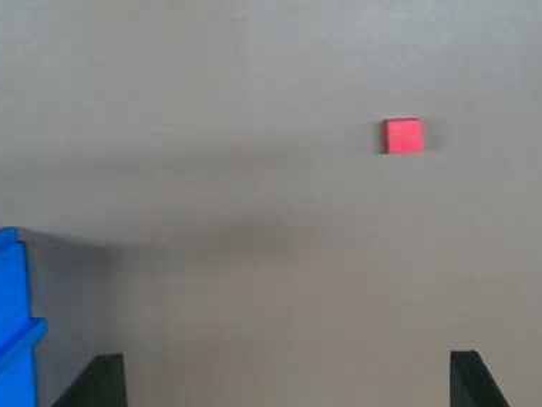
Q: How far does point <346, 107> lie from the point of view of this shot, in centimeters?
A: 61.4 cm.
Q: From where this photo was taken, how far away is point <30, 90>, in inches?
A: 25.7 in.
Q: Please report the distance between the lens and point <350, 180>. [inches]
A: 24.9 in.
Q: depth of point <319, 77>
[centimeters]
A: 60.9 cm.
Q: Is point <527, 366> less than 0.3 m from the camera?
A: No.
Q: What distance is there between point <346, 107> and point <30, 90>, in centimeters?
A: 36.4 cm.
